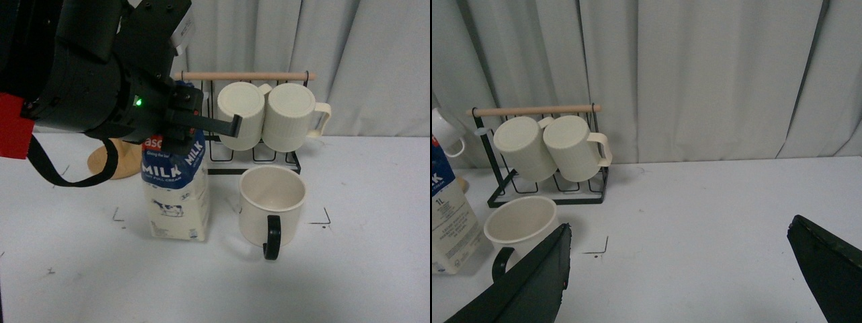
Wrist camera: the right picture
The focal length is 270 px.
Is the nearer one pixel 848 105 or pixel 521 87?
pixel 521 87

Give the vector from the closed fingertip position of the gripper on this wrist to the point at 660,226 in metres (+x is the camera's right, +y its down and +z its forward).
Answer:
(0.016, 0.086, 0.369)

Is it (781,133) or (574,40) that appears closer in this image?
(574,40)

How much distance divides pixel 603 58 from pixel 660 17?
0.411ft

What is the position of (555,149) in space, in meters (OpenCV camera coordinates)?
(-0.147, -0.024, 0.426)

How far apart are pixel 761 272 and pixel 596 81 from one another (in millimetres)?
434

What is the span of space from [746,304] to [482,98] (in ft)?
1.92

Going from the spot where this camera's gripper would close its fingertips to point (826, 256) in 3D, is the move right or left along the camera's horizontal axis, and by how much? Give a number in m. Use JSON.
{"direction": "right", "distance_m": 0.046}

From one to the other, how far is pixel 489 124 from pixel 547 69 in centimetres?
15.7

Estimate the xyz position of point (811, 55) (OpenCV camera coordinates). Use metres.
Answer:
(0.312, -0.207, 0.502)

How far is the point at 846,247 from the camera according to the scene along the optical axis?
78 mm

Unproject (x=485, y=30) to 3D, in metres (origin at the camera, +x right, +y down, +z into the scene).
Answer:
(-0.285, -0.236, 0.466)

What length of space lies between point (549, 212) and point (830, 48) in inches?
22.27

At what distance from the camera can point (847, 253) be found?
0.07 meters

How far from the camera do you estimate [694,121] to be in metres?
0.58

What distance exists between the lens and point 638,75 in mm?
513

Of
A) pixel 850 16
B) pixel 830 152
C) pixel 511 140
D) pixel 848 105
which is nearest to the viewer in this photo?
pixel 511 140

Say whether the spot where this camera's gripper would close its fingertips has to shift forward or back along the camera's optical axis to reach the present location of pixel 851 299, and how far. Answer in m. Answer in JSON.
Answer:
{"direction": "back", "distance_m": 0.028}

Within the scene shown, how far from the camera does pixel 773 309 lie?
33.8 centimetres

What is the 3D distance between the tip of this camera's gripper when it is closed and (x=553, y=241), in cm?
4.1

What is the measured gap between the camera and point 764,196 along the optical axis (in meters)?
0.54

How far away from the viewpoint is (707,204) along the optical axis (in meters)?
0.52

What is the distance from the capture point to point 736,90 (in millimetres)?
541

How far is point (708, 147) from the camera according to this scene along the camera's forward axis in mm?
631

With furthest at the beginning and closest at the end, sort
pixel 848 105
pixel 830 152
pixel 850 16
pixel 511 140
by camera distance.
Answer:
pixel 830 152 > pixel 848 105 > pixel 850 16 > pixel 511 140

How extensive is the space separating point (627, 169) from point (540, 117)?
222 mm

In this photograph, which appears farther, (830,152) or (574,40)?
(830,152)
